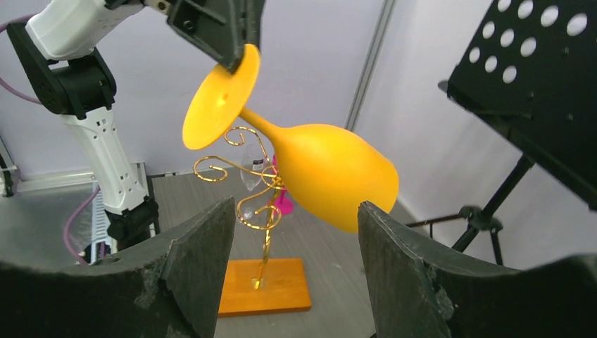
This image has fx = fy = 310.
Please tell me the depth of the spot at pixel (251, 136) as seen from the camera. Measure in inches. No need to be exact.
~40 in
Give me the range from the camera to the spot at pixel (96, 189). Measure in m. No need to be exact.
~0.77 m
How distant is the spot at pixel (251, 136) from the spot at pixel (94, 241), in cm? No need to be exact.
~53 cm
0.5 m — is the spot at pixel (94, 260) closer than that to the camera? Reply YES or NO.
NO
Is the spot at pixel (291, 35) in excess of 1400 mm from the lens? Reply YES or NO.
NO
